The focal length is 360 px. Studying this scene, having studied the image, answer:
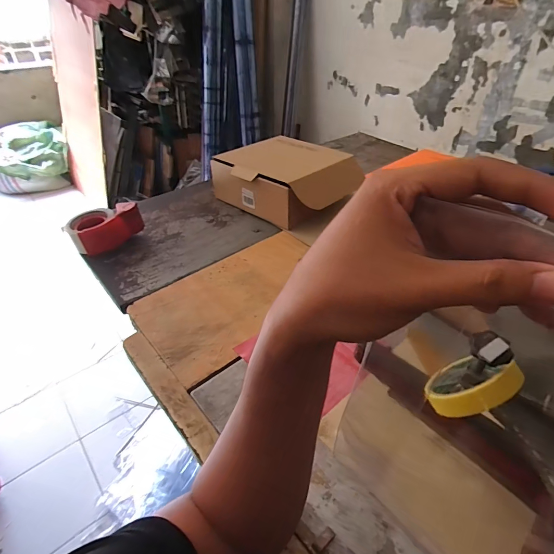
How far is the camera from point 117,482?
1271mm

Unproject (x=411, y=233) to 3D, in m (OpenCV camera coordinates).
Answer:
(0.067, -0.022, 0.179)

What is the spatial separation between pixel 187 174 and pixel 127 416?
165.0cm

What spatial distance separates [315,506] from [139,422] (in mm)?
1249

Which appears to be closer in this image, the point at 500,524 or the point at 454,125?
the point at 500,524

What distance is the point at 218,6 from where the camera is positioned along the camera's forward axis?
1.839 meters

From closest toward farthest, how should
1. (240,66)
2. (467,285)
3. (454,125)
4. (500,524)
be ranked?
(467,285), (500,524), (454,125), (240,66)

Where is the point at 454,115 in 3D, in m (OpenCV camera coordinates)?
(0.806, -0.735, 1.626)

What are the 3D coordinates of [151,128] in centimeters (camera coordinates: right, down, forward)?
(-84.8, -100.6, 242.4)

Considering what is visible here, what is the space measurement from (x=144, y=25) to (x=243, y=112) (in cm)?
66.9

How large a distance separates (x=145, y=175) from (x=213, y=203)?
187.5cm

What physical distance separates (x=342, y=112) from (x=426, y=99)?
0.518 meters

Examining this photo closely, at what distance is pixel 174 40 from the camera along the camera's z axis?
1.977 meters

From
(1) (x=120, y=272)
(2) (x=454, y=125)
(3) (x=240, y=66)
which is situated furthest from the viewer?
(3) (x=240, y=66)

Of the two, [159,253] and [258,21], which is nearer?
[159,253]

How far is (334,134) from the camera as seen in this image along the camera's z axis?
2168 mm

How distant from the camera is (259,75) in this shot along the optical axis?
2084mm

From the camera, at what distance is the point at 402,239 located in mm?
176

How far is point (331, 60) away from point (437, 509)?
7.201ft

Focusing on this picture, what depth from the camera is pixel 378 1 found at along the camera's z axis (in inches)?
67.27

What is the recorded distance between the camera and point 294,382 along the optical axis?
0.771ft

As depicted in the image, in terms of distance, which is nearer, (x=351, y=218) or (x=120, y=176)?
(x=351, y=218)

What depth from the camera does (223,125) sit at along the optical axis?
2.128 meters
